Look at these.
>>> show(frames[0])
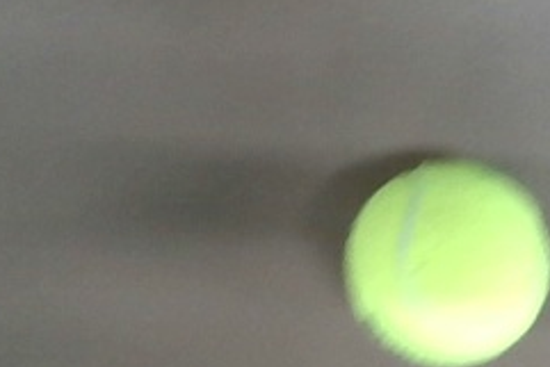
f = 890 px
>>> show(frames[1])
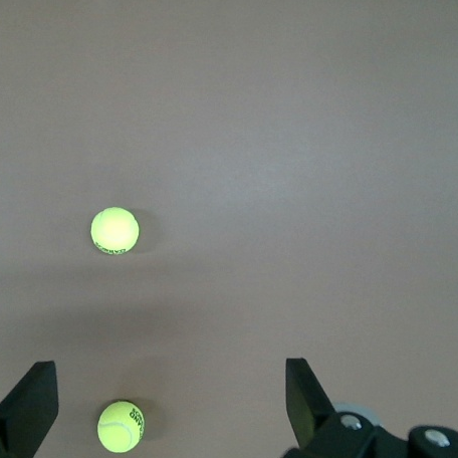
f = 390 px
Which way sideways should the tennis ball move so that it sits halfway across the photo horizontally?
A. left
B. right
B. right

